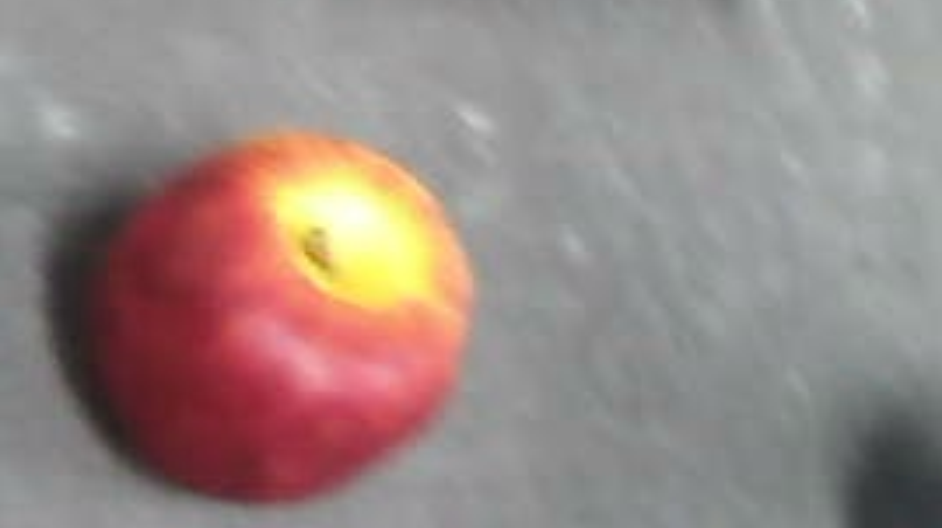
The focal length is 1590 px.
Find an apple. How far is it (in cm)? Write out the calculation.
Location: (278, 312)
Opposite edges: (118, 423), (438, 210)
Size in the image = √((438 − 118)² + (423 − 210)²) = 384 px
Physical size ≈ 7.8 cm
Distance from the camera = focal length × physical size ÷ size in the image = 1590 × 7.8 ÷ 384 = 32.3 cm
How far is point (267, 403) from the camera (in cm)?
29.5
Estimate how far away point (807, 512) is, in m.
0.444
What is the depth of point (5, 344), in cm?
33.2
